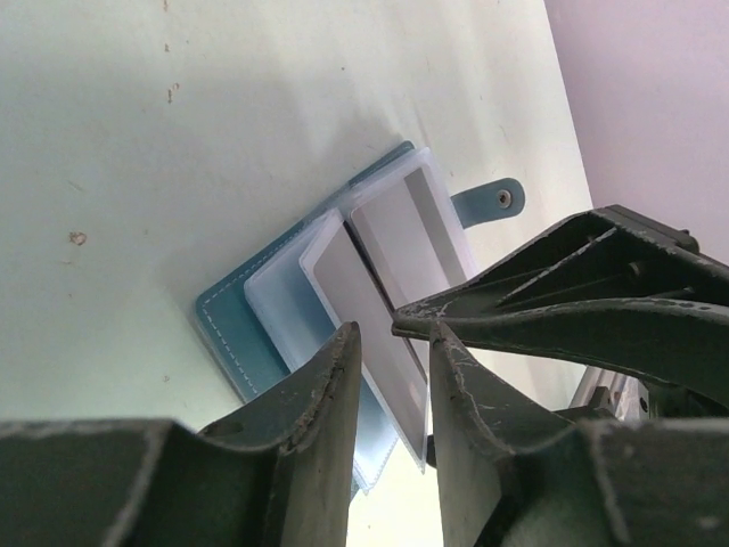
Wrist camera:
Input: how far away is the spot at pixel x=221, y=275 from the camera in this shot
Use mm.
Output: I'd say 170 millimeters.
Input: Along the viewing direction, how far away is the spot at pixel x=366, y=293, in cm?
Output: Roughly 20.2 centimeters from the viewpoint.
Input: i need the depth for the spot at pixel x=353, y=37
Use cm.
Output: Depth: 24.4 centimeters.
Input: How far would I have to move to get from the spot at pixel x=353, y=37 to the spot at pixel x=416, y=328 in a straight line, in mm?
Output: It comes to 161 millimeters.
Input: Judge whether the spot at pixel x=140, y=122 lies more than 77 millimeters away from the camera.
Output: yep
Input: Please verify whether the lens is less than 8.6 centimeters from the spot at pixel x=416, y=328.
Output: nope
